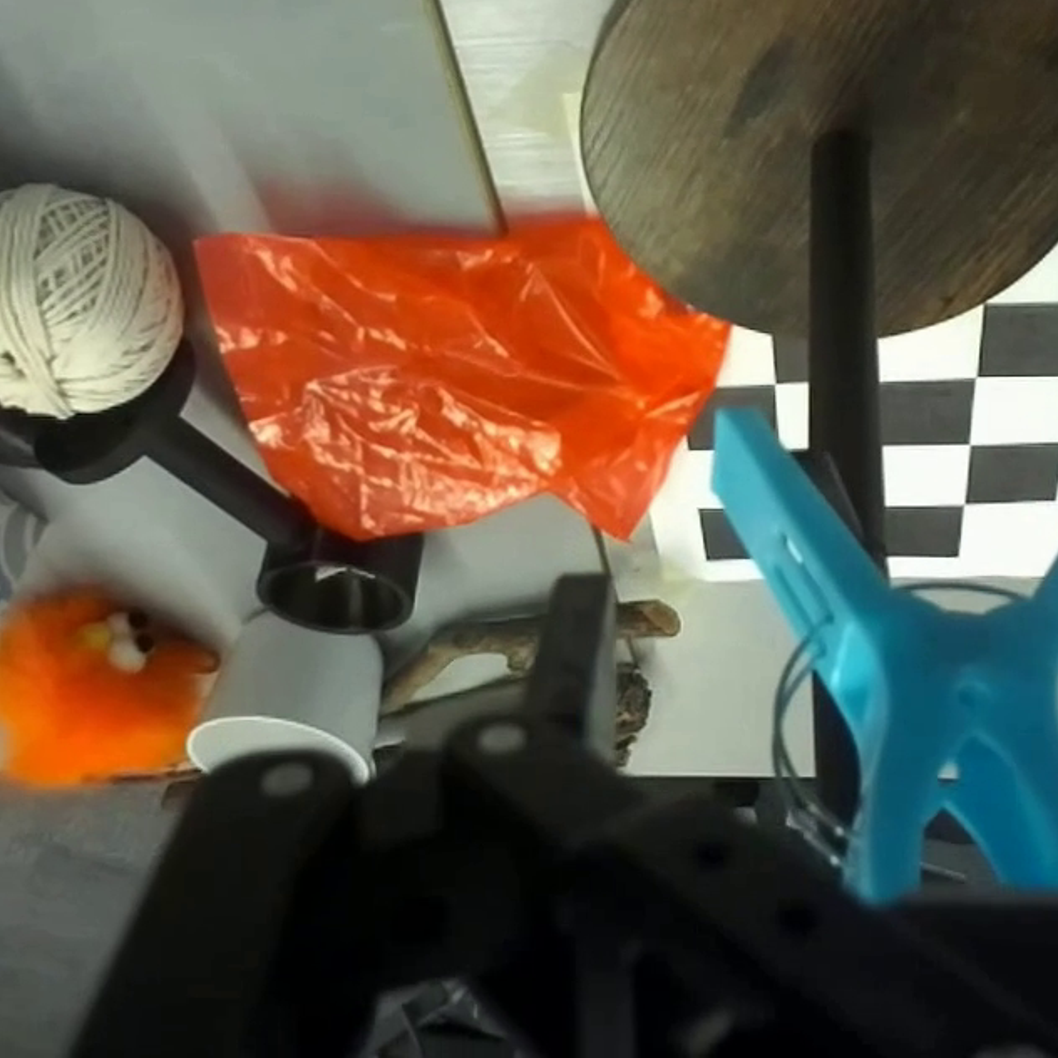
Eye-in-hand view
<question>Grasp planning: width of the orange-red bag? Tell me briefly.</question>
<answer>Around 18.6cm across.</answer>
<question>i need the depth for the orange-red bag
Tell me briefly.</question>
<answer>About 47.2cm.</answer>
